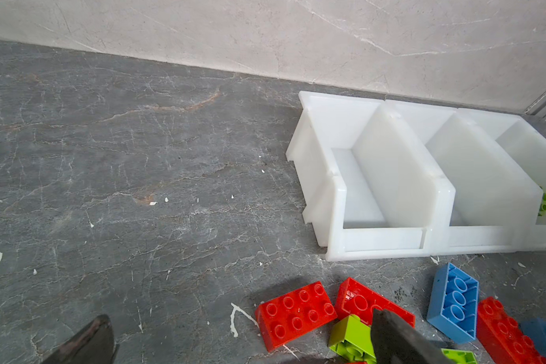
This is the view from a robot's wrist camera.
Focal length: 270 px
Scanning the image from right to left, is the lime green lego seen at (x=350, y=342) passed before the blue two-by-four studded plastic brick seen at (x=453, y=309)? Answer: no
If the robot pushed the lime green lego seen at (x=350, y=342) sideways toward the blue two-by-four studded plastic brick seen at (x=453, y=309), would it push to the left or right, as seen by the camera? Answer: right
